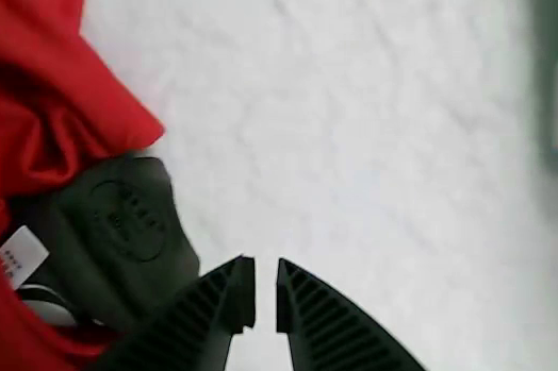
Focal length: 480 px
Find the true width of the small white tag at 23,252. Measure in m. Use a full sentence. The true width of the small white tag at 23,252 is 0.016m.
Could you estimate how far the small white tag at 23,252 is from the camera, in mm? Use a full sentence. From the lens, the small white tag at 23,252 is about 168mm away.
